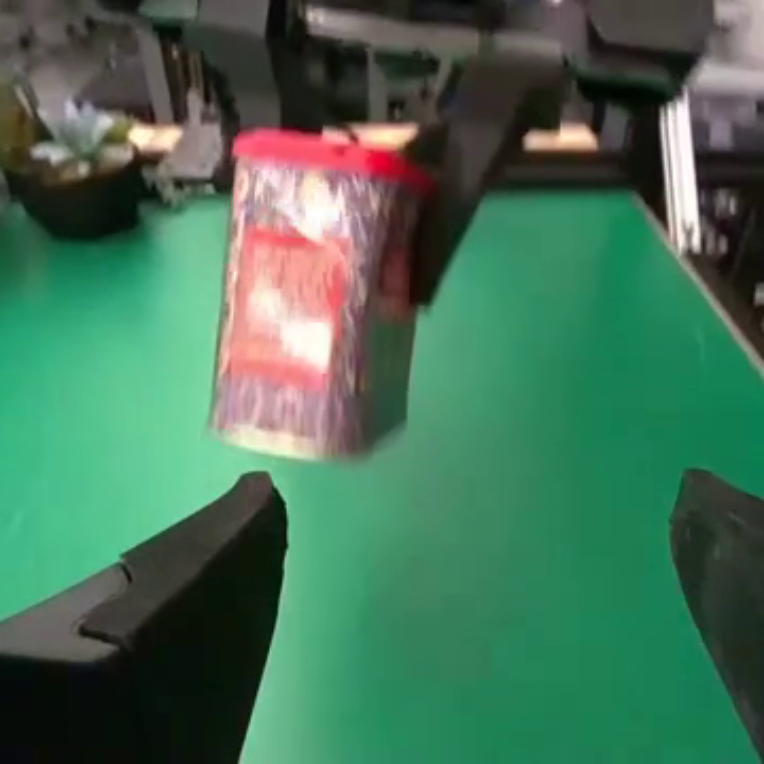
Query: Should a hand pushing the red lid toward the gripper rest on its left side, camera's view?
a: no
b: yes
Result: b
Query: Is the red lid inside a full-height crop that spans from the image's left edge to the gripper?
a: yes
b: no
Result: a
